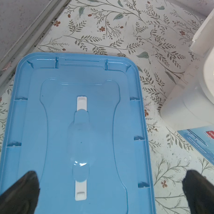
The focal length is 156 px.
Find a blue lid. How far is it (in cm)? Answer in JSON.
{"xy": [53, 121], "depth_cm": 28.5}
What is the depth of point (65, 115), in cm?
29.3
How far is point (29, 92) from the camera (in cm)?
29.5
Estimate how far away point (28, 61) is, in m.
0.315
